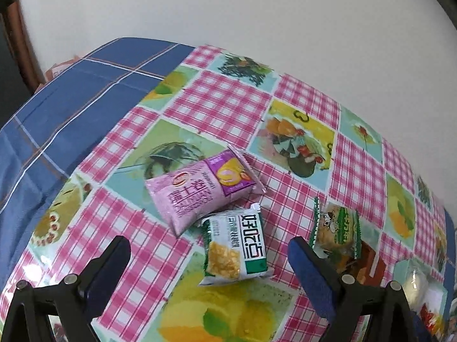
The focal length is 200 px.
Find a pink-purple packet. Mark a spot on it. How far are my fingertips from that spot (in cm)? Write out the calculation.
Where the fingertips would meet: pixel (207, 234), depth ~ 13.1 cm
Pink-purple packet: pixel (202, 187), depth ~ 17.3 cm
Ahead = object depth - fingertip depth = 17.3 - 13.1 = 4.2 cm
Right of the fingertips ~ -0.4 cm
Down from the fingertips ~ -3.1 cm
Straight-line distance = sqrt(ahead**2 + right**2 + down**2) = sqrt(4.2**2 + (-0.4)**2 + (-3.1)**2) = 5.2 cm
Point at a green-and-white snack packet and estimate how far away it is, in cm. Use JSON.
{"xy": [236, 248], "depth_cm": 15.8}
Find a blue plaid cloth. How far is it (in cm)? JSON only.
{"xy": [58, 98], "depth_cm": 26.8}
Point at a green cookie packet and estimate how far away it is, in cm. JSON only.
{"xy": [335, 229], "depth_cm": 17.8}
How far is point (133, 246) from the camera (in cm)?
17.4
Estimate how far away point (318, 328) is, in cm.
14.3
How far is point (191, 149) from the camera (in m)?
0.231
